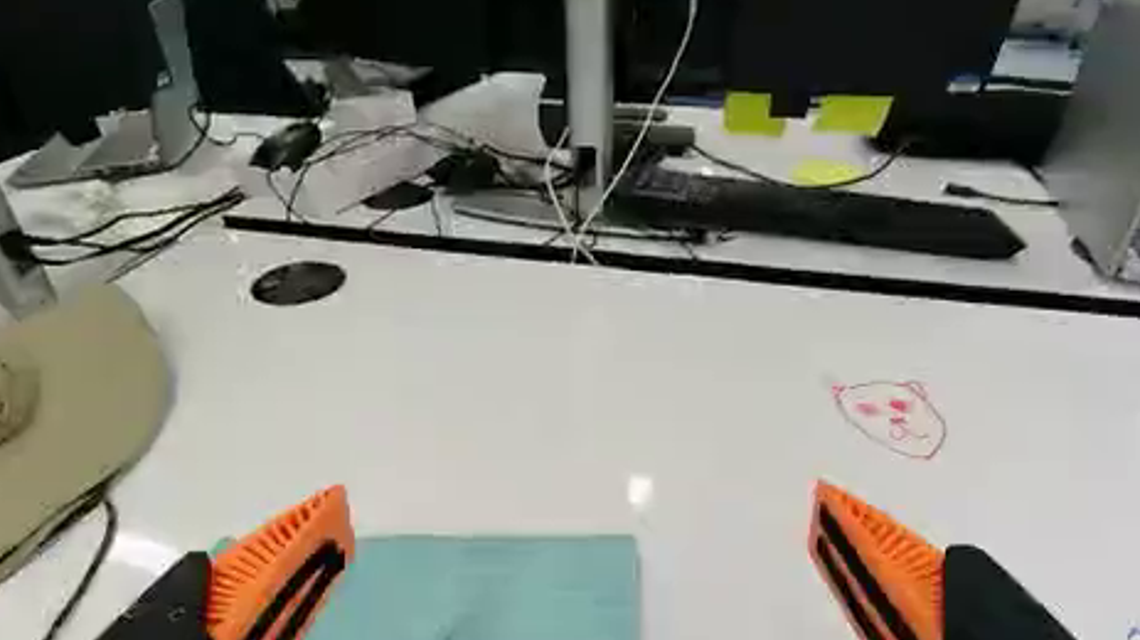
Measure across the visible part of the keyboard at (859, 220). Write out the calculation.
Actual size ~ 43.0 cm
Edges: (615, 192), (1021, 240)
Size in pixels = sqrt((1021 - 615)**2 + (240 - 192)**2) = 409 px
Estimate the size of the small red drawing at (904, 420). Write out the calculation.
Actual size ~ 7.0 cm
Edges: (850, 420), (944, 420)
Size in pixels = 944 - 850 = 94 px
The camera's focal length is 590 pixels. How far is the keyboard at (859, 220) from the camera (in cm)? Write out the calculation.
Depth = focal length * actual size / size in pixels = 590 * 43.0 / 409 = 62.0 cm
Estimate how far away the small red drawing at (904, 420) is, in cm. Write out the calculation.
Depth = focal length * actual size / size in pixels = 590 * 7.0 / 94 = 43.9 cm
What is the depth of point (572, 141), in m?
0.631
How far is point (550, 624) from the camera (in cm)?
29.3
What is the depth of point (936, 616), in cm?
12.0
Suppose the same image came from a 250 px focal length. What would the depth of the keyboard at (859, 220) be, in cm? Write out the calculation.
Depth = focal length * actual size / size in pixels = 250 * 43.0 / 409 = 26.3 cm
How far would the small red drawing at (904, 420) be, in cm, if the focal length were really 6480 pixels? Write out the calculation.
Depth = focal length * actual size / size in pixels = 6480 * 7.0 / 94 = 482.6 cm
